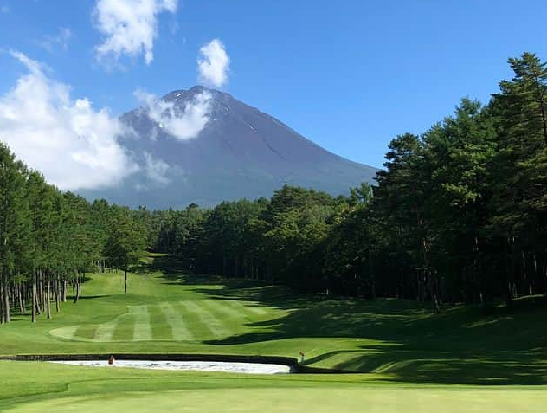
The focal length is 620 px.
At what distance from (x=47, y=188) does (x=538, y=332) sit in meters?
55.3

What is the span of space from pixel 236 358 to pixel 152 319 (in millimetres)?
25263

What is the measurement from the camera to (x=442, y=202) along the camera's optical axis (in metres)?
57.3

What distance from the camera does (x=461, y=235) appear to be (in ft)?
192

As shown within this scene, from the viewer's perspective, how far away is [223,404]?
15.0 metres

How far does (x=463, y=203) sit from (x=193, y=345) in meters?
27.2

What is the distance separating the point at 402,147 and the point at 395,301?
58.5 feet

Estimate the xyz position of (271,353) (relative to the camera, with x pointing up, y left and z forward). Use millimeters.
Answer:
(-9763, 186, 41029)

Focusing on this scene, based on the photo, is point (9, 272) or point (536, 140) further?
point (9, 272)

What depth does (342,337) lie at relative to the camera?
49954 mm

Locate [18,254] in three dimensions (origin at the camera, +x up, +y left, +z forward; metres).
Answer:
(-4.95, 26.06, 61.09)

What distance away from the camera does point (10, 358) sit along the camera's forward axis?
4109 cm

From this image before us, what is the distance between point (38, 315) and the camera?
71.8 m

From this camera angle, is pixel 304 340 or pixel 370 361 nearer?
pixel 370 361

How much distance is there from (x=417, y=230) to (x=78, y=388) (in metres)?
53.5

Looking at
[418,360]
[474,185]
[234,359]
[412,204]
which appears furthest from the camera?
[412,204]

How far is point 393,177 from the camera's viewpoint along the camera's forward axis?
74449 mm

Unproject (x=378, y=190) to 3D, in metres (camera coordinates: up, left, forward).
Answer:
(1.78, -12.40, 76.38)

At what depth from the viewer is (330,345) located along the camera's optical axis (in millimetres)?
41224

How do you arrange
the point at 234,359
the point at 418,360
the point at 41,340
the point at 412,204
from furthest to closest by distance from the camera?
the point at 412,204 → the point at 41,340 → the point at 234,359 → the point at 418,360

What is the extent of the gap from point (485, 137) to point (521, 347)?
88.5 feet

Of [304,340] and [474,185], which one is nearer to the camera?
[304,340]

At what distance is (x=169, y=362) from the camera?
4121 centimetres
